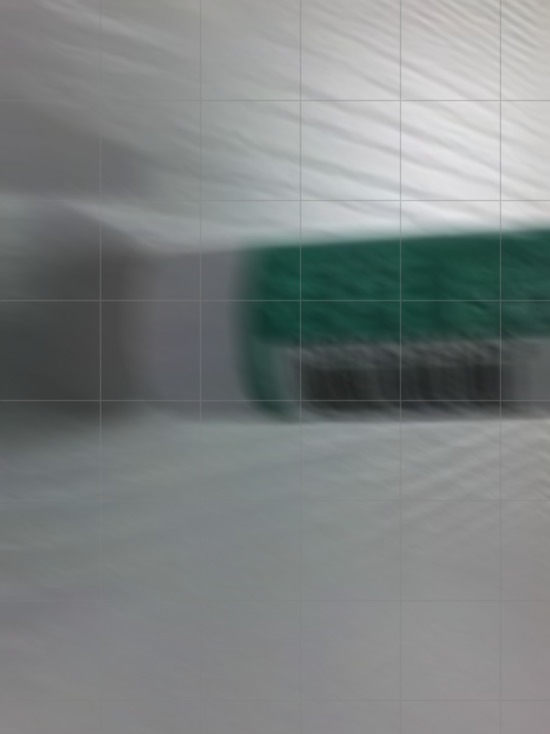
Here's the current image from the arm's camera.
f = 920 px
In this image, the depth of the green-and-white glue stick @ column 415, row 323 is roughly 0.088 m.
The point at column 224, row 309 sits 0.093 m from the camera.
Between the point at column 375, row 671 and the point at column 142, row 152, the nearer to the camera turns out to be the point at column 142, row 152.
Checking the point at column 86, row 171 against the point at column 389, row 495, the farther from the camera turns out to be the point at column 389, row 495.
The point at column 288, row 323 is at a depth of 0.091 m.
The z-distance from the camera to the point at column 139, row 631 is 0.113 m.
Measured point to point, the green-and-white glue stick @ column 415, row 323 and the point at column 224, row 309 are 0.020 m apart.
